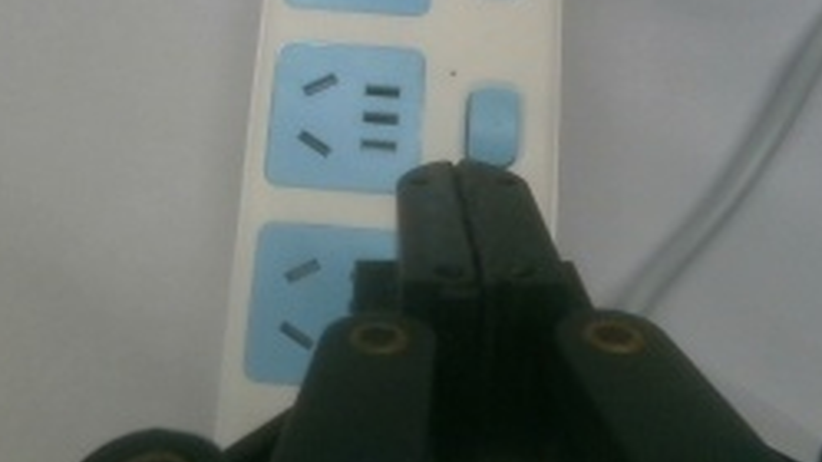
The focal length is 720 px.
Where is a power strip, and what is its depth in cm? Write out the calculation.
Position in the image: (411, 44)
Edge pixels: (247, 129), (556, 161)
Size in the image = √((556 − 247)² + (161 − 129)²) = 311 px
True size ≈ 7.0 cm
Depth = focal length × true size ÷ size in the image = 720 × 7.0 ÷ 311 = 16.2 cm
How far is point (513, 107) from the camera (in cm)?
16.4
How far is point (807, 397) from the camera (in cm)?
18.2
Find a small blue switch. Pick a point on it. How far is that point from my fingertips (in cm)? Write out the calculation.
Where the fingertips would meet: pixel (448, 213), depth ≈ 11.2 cm
Small blue switch: pixel (493, 110), depth ≈ 16.3 cm
Forward = object depth − fingertip depth = 16.3 − 11.2 = 5.1 cm
Right of the fingertips ≈ 1.4 cm
Down from the fingertips ≈ -2.0 cm
Total distance = √(forward² + right² + down²) = √(5.1² + 1.4² + (-2.0)²) = 5.7 cm
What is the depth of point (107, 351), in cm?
18.0
